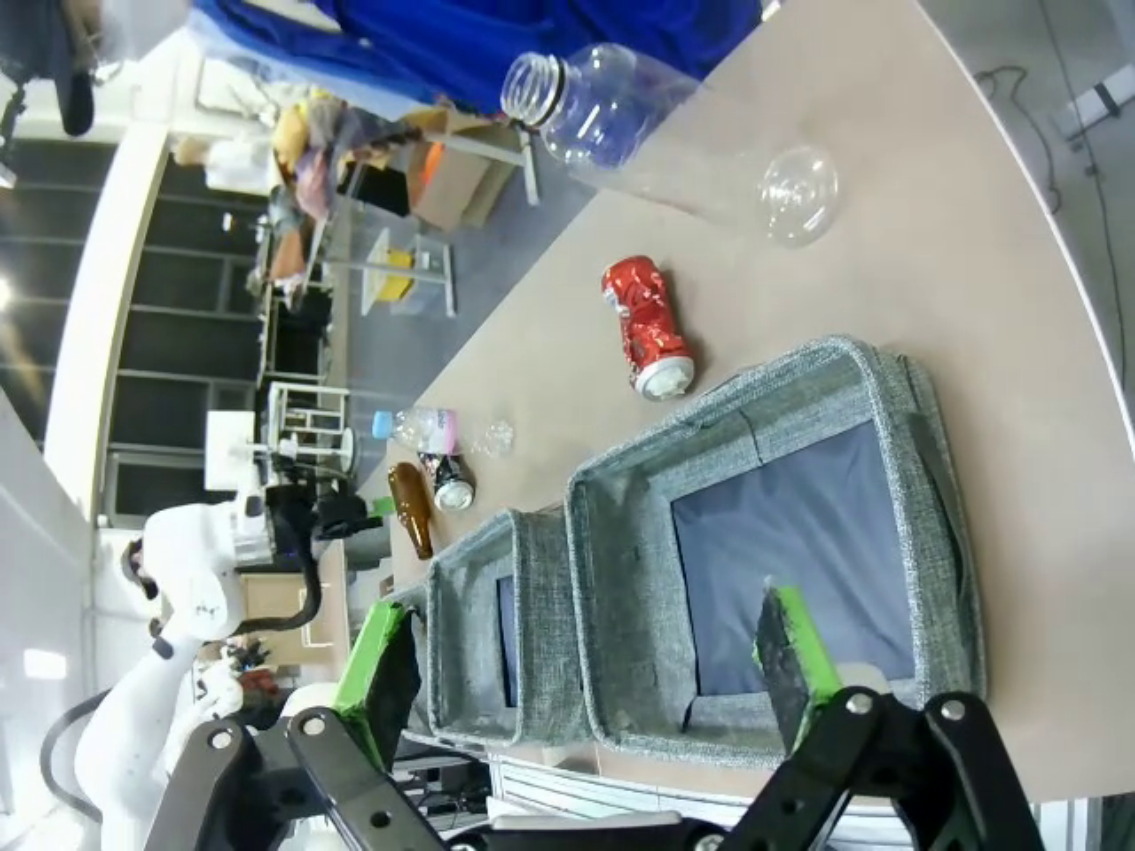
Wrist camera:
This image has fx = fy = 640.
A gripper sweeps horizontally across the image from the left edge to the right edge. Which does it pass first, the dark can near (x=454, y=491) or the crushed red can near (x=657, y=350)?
The dark can.

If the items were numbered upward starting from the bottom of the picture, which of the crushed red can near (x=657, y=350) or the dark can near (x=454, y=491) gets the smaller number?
The dark can.

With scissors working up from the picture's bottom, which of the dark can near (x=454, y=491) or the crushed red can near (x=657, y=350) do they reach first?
The dark can.

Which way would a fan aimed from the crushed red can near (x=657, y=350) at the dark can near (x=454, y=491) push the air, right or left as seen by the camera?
Left.

